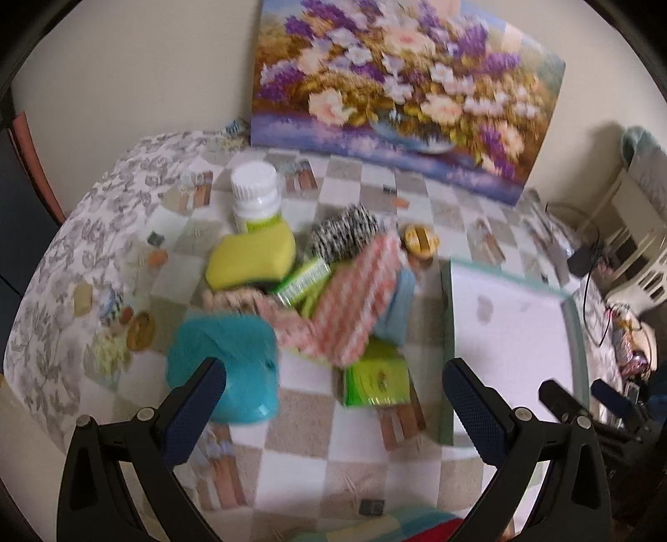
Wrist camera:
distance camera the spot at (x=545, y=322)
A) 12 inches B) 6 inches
A
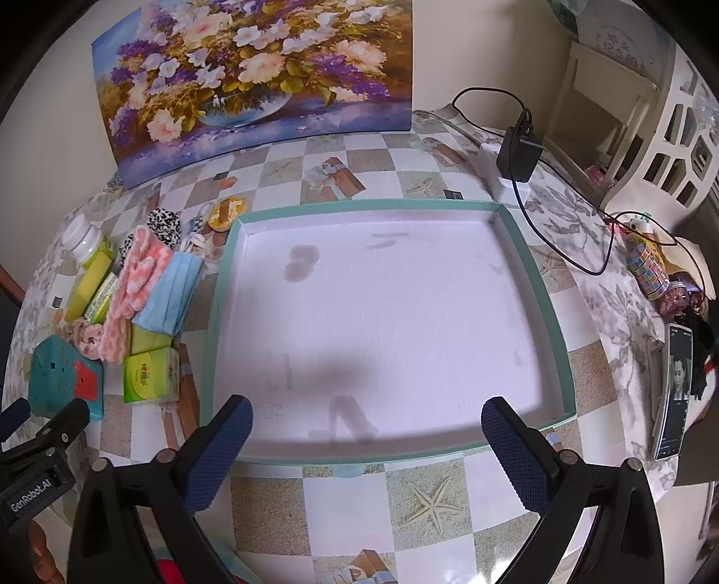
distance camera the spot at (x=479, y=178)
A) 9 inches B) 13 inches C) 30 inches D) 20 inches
B
